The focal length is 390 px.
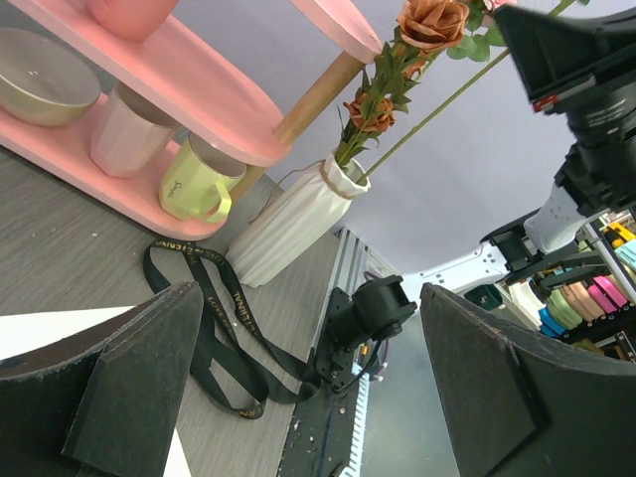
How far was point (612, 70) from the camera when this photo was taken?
1.053ft

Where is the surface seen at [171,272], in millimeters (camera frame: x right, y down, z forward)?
(-195, 43, 515)

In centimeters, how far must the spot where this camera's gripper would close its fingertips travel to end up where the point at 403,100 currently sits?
32.9

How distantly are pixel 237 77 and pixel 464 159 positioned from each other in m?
0.496

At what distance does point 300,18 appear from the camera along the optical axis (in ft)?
2.327

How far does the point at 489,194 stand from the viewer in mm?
832

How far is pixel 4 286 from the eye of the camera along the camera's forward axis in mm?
374

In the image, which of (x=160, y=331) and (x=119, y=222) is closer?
(x=160, y=331)

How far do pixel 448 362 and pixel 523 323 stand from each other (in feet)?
4.882

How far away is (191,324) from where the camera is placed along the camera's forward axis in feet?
0.445

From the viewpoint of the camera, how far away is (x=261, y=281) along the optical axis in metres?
0.593

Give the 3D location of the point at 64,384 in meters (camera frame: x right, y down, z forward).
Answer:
(-0.044, 0.025, 0.067)

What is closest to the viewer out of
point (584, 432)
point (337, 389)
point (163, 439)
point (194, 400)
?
point (584, 432)

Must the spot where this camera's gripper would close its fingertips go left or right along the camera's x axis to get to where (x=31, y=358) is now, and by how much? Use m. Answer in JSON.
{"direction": "left", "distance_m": 0.053}

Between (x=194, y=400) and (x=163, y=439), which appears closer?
(x=163, y=439)

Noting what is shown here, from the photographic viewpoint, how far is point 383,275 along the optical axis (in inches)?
35.98

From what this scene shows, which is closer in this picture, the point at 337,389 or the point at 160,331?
the point at 160,331

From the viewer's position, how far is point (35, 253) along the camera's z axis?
410 mm

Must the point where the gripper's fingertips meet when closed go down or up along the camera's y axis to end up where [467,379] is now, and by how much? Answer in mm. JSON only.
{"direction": "down", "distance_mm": 19}

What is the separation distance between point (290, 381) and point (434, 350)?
0.455 m

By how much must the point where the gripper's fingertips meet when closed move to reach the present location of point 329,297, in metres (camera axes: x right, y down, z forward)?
(0.023, 0.087, 0.574)

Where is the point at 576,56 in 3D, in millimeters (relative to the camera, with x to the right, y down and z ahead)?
(217, -156, 325)

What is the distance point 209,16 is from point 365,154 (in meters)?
0.401

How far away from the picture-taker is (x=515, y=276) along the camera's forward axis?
62.9cm

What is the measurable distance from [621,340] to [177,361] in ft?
11.794

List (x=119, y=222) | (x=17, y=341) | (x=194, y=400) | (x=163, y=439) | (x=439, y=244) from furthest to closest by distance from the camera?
1. (x=439, y=244)
2. (x=119, y=222)
3. (x=194, y=400)
4. (x=17, y=341)
5. (x=163, y=439)

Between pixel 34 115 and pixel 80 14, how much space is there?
0.140 metres
